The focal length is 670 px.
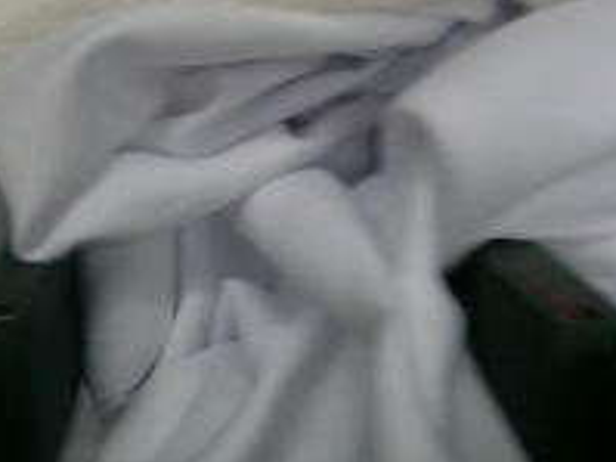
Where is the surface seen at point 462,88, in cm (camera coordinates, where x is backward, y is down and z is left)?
(-7.5, -1.5, -1.6)

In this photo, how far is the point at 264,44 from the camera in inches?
2.95

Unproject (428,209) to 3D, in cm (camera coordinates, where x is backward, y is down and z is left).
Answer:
(-8.0, -0.3, -1.3)

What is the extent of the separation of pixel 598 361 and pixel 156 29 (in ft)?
0.185

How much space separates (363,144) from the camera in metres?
0.089

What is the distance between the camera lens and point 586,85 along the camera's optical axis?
0.250ft

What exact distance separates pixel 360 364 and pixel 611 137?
37mm

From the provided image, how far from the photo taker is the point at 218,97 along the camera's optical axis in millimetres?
82

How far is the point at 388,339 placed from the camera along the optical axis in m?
0.078

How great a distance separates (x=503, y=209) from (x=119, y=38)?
0.158 ft

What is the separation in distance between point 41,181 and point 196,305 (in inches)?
1.10

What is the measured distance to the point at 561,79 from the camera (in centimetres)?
7.6

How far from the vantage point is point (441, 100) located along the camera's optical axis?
2.95 inches

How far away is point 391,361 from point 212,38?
4.1cm

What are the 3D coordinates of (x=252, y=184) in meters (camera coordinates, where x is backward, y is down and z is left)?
(-0.084, -0.006, 0.007)

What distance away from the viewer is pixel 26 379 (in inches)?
2.63

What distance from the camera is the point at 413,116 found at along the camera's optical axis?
0.076 meters

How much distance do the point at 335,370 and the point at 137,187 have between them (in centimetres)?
3.2
